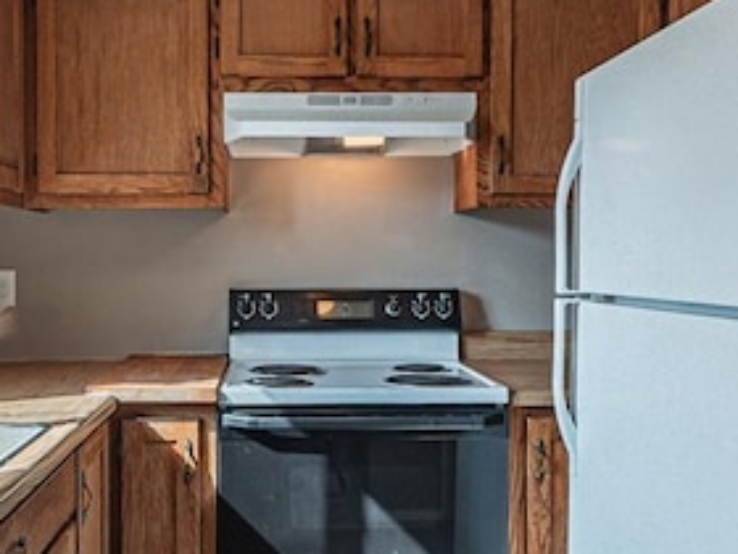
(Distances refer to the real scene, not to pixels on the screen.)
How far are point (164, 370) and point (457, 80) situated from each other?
3.68 feet

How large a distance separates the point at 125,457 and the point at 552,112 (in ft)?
4.85

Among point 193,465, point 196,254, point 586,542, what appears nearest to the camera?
point 586,542

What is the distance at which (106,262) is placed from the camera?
10.6ft

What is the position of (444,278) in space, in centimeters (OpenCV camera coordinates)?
(22, 1, 335)

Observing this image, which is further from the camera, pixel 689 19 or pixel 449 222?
pixel 449 222

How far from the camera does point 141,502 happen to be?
2.61 m

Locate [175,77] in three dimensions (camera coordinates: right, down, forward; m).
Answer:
(-0.53, -0.53, 2.94)

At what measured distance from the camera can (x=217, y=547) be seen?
2.62m

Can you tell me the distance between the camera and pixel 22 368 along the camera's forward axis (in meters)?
3.06

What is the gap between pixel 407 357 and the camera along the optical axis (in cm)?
327

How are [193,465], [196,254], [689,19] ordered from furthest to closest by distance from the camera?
[196,254], [193,465], [689,19]

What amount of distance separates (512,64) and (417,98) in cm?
33

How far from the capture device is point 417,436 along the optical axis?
265cm

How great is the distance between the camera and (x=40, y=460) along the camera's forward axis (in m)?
1.70

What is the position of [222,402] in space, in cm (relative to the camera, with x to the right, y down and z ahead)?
(-36, 30, 260)

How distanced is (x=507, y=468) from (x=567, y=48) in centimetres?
117

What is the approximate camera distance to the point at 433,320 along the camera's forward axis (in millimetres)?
3290

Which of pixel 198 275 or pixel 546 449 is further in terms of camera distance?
pixel 198 275

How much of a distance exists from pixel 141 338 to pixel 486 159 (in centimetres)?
115

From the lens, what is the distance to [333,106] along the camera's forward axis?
2830 millimetres

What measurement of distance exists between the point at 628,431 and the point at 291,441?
104 centimetres

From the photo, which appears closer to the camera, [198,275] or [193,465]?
[193,465]
